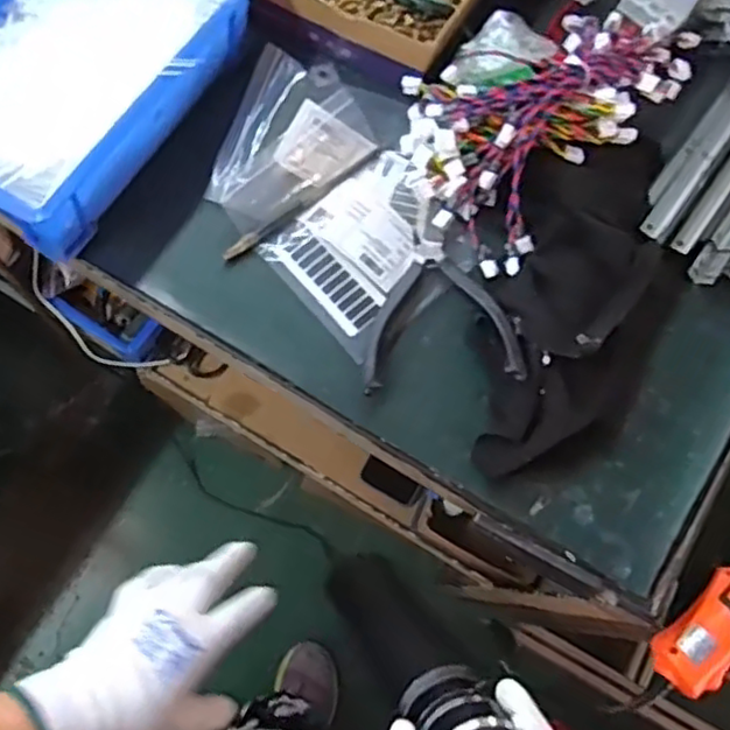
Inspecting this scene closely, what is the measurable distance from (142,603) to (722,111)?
641 mm

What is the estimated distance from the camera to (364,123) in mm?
660

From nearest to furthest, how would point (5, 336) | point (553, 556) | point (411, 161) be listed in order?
point (553, 556)
point (411, 161)
point (5, 336)

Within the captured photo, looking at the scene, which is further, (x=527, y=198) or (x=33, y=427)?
(x=33, y=427)

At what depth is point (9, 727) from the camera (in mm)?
374

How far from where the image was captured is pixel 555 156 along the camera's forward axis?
0.648 metres

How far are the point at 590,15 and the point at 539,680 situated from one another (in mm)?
994

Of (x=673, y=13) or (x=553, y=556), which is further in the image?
(x=673, y=13)

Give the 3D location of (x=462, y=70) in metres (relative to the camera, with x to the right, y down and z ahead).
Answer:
(0.079, -0.248, 0.634)

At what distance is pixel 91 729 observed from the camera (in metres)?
0.402

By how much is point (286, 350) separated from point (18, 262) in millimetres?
522

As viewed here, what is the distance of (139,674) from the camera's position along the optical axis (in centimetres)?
43.7

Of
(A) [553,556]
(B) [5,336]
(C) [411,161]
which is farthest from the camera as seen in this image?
(B) [5,336]

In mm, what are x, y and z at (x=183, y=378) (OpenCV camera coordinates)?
(-253, 19, 982)

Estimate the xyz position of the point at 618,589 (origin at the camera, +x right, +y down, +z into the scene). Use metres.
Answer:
(0.187, 0.170, 0.572)

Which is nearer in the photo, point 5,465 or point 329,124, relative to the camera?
point 329,124

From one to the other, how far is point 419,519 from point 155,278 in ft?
1.569

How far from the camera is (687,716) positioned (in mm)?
1368

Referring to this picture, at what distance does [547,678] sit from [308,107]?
1.014 metres

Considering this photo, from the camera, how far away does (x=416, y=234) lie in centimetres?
63.4

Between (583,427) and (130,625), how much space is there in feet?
1.198

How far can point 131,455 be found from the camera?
4.570 feet

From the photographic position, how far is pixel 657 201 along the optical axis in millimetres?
653
